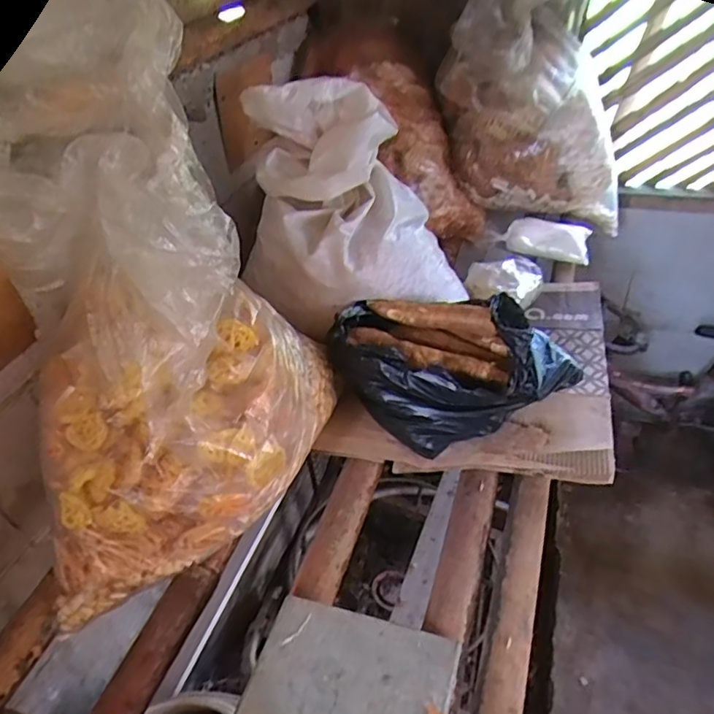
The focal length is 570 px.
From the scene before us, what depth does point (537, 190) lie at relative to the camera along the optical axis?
47.58 inches

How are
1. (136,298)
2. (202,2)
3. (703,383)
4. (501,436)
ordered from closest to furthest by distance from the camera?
(136,298) < (501,436) < (202,2) < (703,383)

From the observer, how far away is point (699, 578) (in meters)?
1.571

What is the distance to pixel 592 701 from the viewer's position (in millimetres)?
1358

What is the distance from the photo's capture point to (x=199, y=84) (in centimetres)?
100.1

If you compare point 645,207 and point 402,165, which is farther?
point 645,207

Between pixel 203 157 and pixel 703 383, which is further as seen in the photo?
pixel 703 383

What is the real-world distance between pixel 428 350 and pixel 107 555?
1.602 feet

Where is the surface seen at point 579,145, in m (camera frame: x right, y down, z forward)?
(0.435, -0.414, 1.124)

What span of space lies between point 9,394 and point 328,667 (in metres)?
0.535

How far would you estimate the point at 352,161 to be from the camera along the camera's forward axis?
88.8cm

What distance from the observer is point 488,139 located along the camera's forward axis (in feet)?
3.883

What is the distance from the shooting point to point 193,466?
63.6 centimetres

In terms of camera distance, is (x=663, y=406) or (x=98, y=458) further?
(x=663, y=406)

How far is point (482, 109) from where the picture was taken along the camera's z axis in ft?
3.728

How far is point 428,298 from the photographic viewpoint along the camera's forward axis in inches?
37.52

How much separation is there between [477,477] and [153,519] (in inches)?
16.30

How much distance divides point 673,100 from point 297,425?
101.3 centimetres

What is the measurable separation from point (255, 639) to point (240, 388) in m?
0.973

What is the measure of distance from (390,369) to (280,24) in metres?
0.823

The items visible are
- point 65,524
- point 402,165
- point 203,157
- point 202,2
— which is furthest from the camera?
point 402,165

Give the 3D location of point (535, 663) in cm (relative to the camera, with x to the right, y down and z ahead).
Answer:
(43.9, 75.4, 141.3)

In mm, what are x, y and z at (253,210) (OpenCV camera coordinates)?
(-221, -313, 1229)
